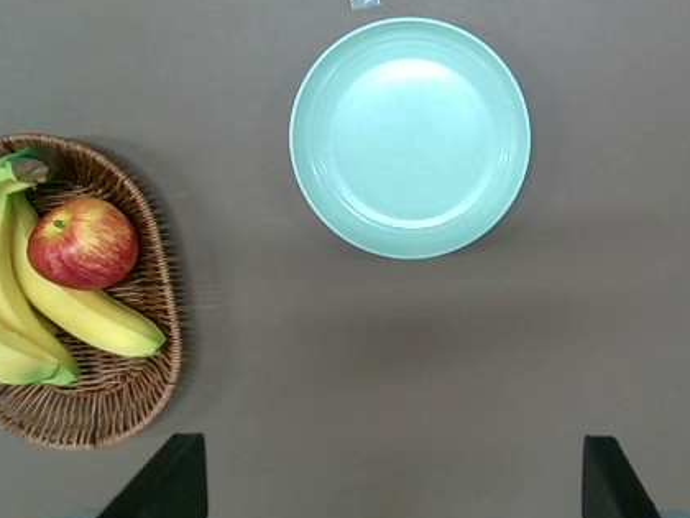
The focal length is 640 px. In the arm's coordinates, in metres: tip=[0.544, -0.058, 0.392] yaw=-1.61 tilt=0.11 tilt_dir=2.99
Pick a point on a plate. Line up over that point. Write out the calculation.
Plate: pixel (408, 122)
Where the gripper would land: (430, 190)
Error right in the picture ≈ -0.018 m
Error up in the picture ≈ 0.058 m
Picture right, in the arm's axes = (cos(yaw), sin(yaw)) = (cos(-1.61), sin(-1.61)) = (-0.039, -0.999)
Picture up, in the arm's axes = (-sin(yaw), cos(yaw)) = (0.999, -0.039)
Move = error right × picture right + error up × picture up = -0.018 × (-0.039, -0.999) + 0.058 × (0.999, -0.039) = (0.059, 0.016) m
Goal = tip + move = (0.544, -0.058) + (0.059, 0.016) = (0.603, -0.042) m
Distance to move = √(0.059² + 0.016²) = 0.061 m
Lined up to begin with (within 0.02 m)? 0.061 ≥ 0.02, so no
